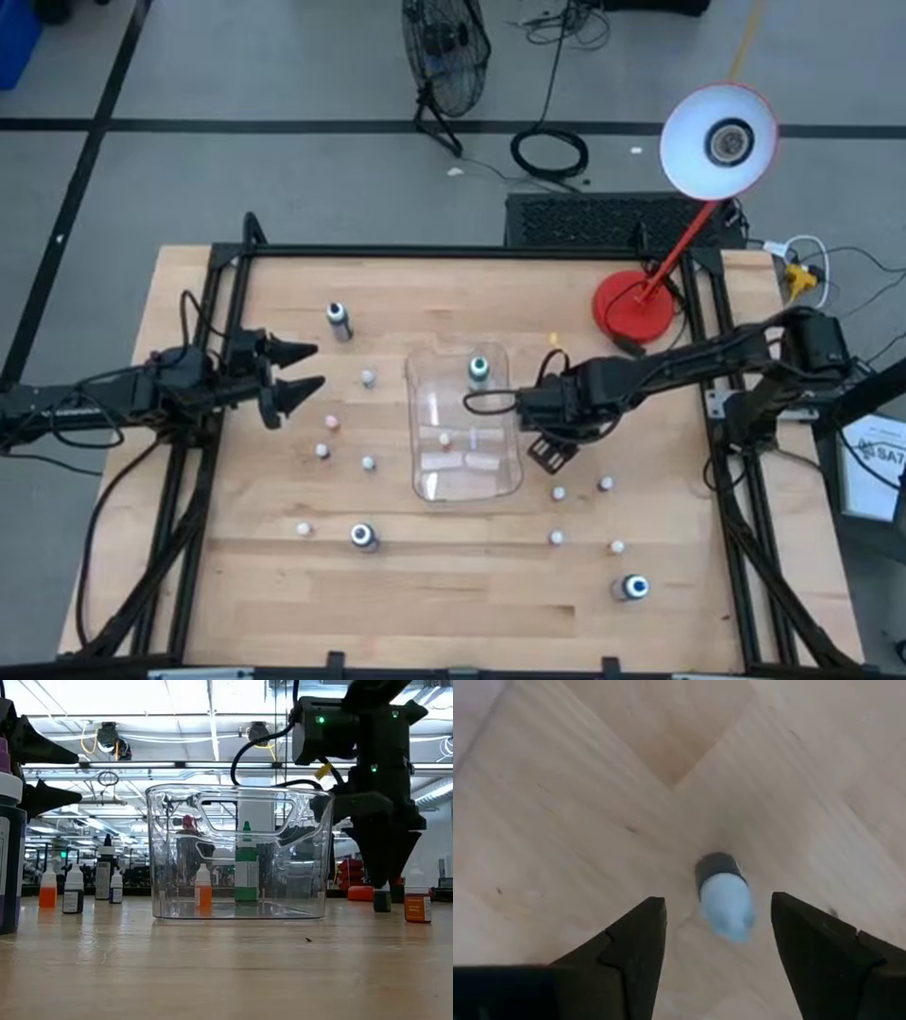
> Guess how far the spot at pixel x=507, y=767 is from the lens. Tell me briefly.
Roughly 121 mm from the viewpoint.
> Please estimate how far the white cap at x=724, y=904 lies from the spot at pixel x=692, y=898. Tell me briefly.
Roughly 24 mm in a straight line.
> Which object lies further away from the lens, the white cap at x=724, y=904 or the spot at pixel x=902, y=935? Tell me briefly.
That would be the spot at pixel x=902, y=935.
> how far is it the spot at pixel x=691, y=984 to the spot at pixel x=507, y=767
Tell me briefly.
126 mm or so.
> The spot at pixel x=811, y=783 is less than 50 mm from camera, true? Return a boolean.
false
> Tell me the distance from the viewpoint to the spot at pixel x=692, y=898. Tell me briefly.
I'd estimate 137 mm.
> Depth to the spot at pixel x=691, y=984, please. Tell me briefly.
About 150 mm from the camera.
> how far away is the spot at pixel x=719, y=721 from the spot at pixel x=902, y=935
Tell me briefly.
About 133 mm, straight-line.
